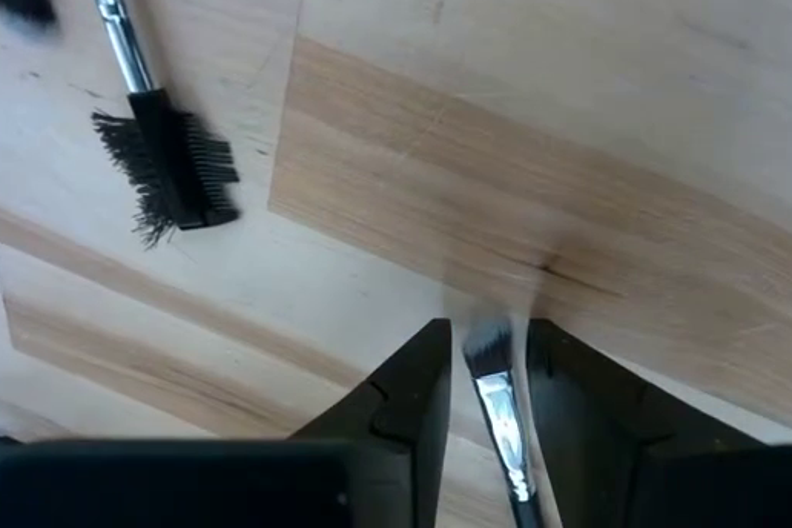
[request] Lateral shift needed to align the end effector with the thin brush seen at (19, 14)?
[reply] Left: 8.9 centimetres.
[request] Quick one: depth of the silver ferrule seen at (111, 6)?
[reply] 8.4 centimetres.
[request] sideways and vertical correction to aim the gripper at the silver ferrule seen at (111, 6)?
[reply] Left: 6.7 centimetres; up: 6.6 centimetres.
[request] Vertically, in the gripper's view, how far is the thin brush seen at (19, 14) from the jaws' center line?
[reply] Up: 6.5 centimetres.
